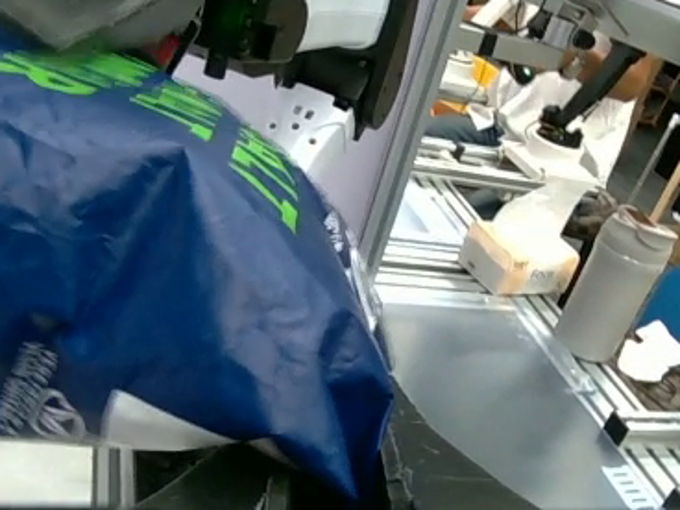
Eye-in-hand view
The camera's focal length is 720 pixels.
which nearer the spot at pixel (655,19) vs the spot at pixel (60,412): The spot at pixel (60,412).
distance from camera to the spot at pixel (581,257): 106.8 cm.
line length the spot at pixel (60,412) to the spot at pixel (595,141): 165.5 cm.
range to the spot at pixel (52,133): 9.7 cm.
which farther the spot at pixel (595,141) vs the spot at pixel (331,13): The spot at pixel (595,141).
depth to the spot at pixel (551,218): 105.3 cm.
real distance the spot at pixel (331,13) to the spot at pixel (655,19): 56.2 cm.
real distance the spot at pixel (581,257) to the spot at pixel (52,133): 104.9 cm.
